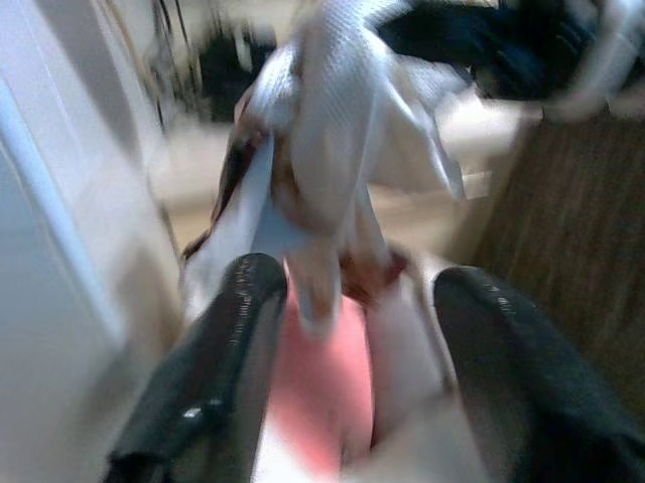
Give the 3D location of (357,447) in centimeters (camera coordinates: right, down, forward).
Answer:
(2.8, 17.8, 36.4)

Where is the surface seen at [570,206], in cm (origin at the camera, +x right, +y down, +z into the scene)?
(28.8, -4.9, 47.5)

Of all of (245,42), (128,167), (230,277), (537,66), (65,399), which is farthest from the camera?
(245,42)

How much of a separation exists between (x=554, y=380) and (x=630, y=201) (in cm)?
45.6

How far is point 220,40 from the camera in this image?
77.1 centimetres

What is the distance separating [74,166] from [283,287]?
0.224 m

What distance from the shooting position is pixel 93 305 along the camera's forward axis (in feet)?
0.855

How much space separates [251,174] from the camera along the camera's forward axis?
22.6cm

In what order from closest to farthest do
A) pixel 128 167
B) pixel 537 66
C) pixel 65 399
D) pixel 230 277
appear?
pixel 230 277 < pixel 537 66 < pixel 65 399 < pixel 128 167

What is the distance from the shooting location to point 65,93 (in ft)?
0.864

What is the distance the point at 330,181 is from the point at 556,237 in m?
0.394

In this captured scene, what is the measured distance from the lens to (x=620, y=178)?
1.394ft

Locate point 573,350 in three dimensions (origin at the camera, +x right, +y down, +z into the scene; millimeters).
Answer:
(40, 16, 65)

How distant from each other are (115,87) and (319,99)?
0.957ft

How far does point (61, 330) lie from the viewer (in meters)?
0.263

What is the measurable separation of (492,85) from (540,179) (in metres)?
0.380

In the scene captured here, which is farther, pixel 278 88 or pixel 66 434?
pixel 66 434

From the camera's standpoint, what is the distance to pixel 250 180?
22.8cm

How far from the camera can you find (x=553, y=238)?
49.5cm

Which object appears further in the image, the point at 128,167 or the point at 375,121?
the point at 128,167

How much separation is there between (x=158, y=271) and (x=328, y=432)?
0.220 metres

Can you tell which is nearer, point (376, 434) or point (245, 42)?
point (376, 434)

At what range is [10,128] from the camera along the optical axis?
202mm
